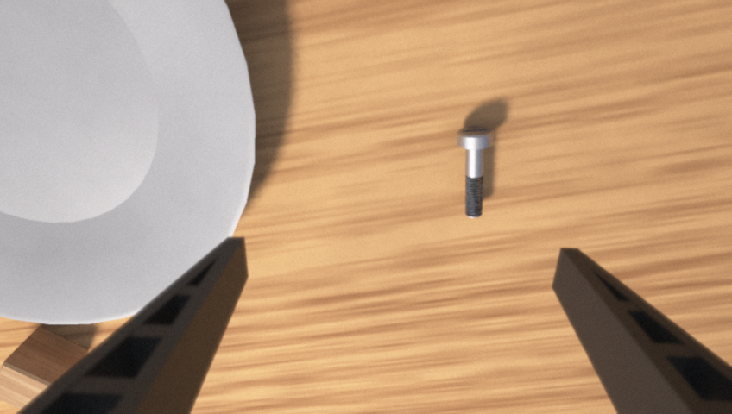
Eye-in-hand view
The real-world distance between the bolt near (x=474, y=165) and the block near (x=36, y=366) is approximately 9.9 inches.
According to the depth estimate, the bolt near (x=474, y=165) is 7.9 inches from the camera.
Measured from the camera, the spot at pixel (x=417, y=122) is 8.1 inches away.
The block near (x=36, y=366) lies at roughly 9.9 inches from the camera.
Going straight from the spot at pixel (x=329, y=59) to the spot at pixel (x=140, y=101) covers 3.3 inches.
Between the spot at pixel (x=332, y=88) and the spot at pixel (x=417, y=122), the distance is 1.6 inches.
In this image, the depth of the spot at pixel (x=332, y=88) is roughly 7.9 inches.
